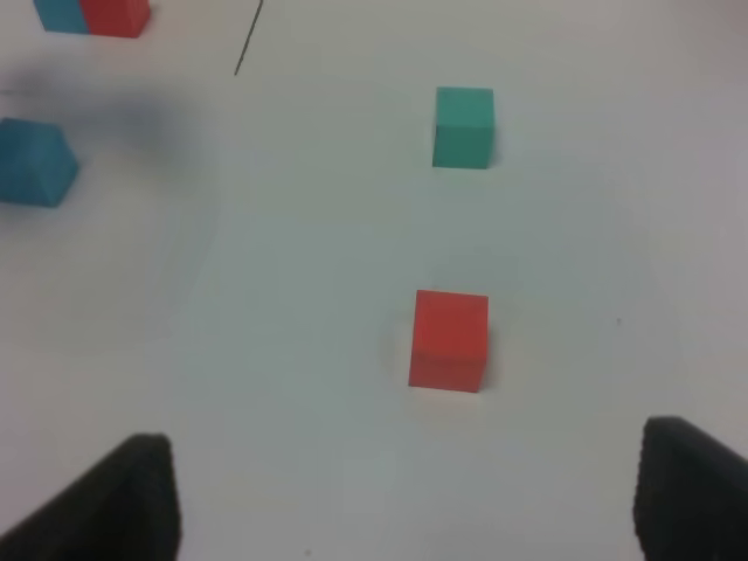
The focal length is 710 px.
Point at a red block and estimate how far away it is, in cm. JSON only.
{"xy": [450, 339], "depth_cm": 37.7}
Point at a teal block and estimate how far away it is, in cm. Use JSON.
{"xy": [464, 127], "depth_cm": 49.3}
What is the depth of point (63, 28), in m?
0.609
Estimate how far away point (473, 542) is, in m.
0.353
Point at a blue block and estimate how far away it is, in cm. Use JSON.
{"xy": [35, 161], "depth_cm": 46.0}
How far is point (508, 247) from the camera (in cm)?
47.6
